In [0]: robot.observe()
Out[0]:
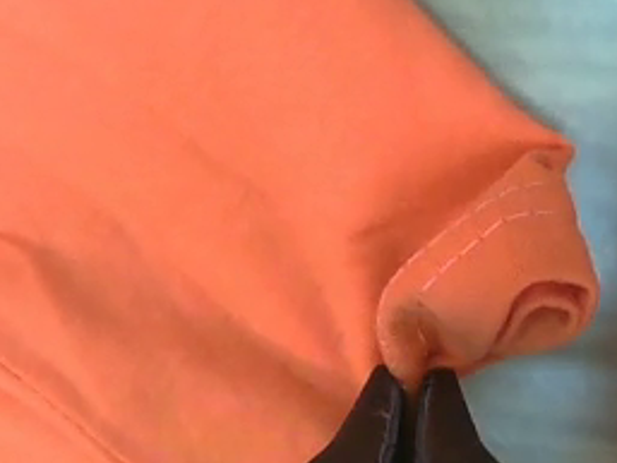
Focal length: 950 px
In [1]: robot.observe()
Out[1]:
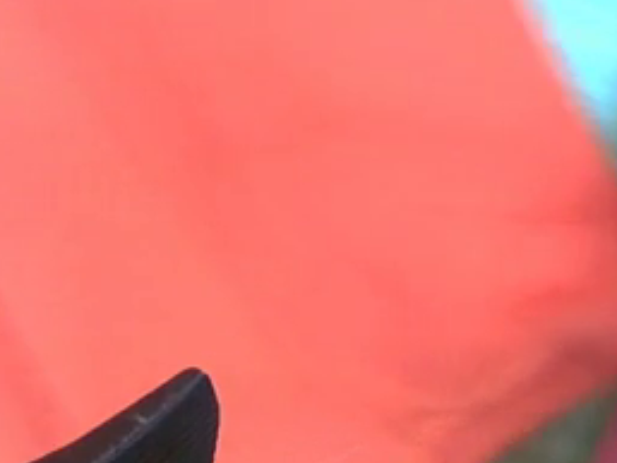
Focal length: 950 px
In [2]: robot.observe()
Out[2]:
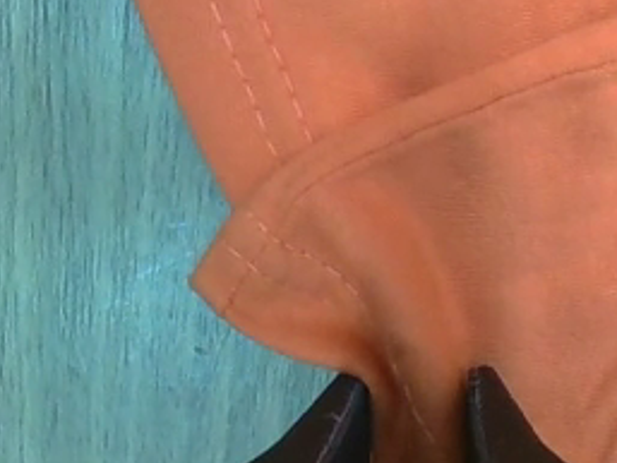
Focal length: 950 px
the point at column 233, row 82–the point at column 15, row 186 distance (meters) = 0.039
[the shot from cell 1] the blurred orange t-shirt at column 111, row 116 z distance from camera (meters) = 0.241
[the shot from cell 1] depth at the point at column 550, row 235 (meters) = 0.238
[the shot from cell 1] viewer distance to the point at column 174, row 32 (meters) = 0.235
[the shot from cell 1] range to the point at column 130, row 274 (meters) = 0.249
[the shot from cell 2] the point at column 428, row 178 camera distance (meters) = 0.134
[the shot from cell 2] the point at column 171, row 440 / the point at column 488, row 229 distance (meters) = 0.065
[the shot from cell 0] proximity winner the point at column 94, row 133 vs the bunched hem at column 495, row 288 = bunched hem at column 495, row 288
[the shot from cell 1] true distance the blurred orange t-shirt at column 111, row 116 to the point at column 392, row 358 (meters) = 0.093
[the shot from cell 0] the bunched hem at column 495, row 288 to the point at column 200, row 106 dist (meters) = 0.056
